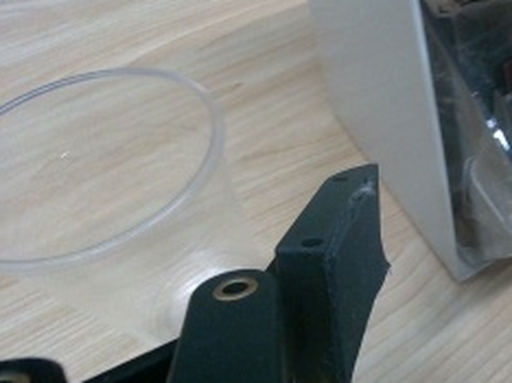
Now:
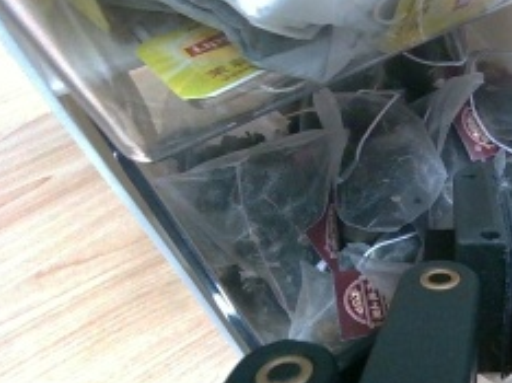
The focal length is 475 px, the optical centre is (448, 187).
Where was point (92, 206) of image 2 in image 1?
[281, 109]
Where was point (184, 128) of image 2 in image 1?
out of view
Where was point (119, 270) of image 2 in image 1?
[309, 160]
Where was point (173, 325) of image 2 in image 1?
hidden
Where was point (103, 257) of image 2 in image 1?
[295, 149]
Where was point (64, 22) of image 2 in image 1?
out of view
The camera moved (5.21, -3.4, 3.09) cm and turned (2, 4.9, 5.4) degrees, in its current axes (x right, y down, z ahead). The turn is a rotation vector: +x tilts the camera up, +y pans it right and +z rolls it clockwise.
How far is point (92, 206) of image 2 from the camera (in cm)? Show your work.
In image 1: (281, 109)
Lens distortion: small
Corrected for the turn = (281, 109) rotated by (-2, -4.9, -5.4) degrees = (229, 142)
Parallax in x = 229 − 92 = 137 px
Pixels from centre = 229 − 448 = -219 px
Depth = (focal length × move right − pixels from centre × move ahead) ÷ parallax = (475 × 5.21 − (-219) × 3.09) ÷ 137 = (2474.75 − (-676.71)) ÷ 137 = 3151.46 ÷ 137 = 23.0 cm
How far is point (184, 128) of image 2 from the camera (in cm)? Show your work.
In image 1: out of view, so can't triangulate
Estimated depth ≈ 7.9 cm
